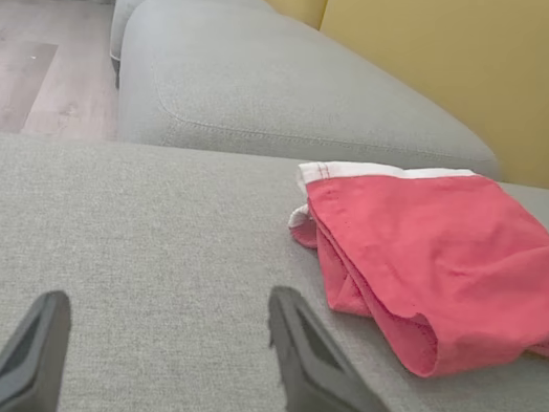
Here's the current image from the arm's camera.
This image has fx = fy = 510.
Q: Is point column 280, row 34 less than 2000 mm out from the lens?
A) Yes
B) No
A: A)
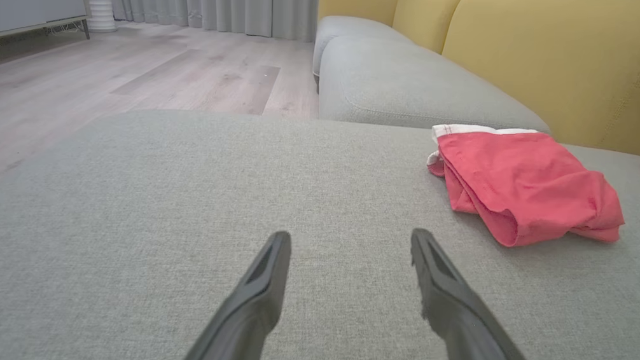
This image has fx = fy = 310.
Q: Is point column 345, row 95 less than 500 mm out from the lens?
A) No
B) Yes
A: A)
